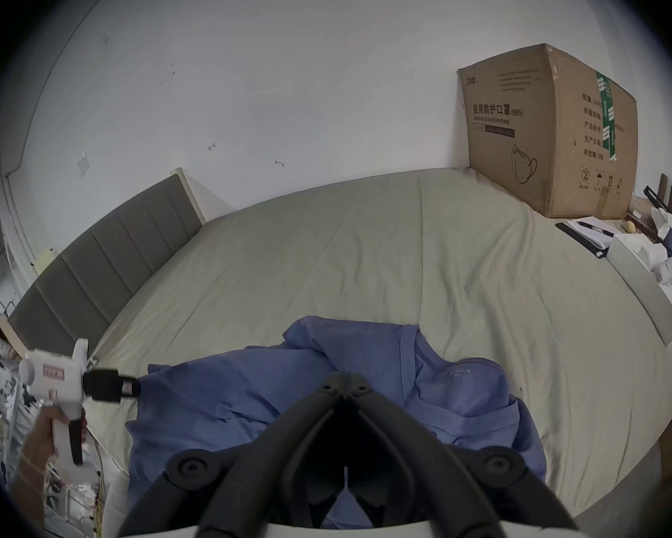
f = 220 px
closer: point (217,241) or point (490,304):
point (490,304)
camera range to point (161,260):
84.0 cm
measured depth of point (203,288):
51.9 cm
depth to point (462,237):
42.1 cm
farther object (point (379,255) | point (319,146)):
point (319,146)
measured distance point (161,260) to point (379,255):
99.6 cm
